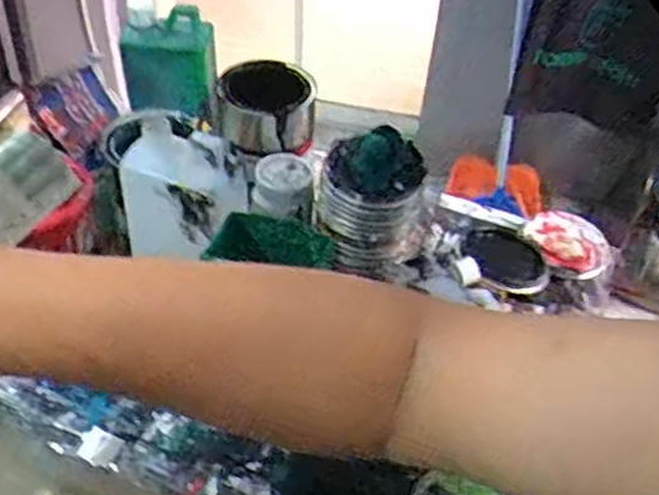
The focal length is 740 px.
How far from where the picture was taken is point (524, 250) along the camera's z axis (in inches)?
32.96

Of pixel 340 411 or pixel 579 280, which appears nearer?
pixel 340 411

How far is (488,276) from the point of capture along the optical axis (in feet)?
2.588

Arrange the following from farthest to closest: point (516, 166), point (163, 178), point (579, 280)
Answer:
point (516, 166), point (579, 280), point (163, 178)

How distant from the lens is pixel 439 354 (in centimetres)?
35.9

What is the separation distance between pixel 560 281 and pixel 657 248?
1249 millimetres

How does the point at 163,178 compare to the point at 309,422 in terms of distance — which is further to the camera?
the point at 163,178

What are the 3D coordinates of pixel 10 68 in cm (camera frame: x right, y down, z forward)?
(-86.2, -48.3, 200.8)

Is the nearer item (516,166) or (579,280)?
(579,280)

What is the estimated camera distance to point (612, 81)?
2210 mm

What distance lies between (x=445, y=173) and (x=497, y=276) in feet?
5.573

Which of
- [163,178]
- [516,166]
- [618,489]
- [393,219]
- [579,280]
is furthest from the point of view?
[516,166]

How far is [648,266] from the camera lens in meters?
1.999

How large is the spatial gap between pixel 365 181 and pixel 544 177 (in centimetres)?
191.6

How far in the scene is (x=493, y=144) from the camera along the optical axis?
7.686 feet

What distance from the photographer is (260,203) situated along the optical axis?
791mm

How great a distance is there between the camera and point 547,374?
343mm

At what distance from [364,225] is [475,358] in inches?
15.75

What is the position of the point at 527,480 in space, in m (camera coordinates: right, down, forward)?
(0.091, 0.107, 0.341)

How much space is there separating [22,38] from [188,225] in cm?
164.0

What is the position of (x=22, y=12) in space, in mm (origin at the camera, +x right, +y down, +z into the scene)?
(-810, -619, 1963)

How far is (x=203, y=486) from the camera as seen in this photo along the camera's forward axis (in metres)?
0.640

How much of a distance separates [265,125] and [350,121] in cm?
166.3
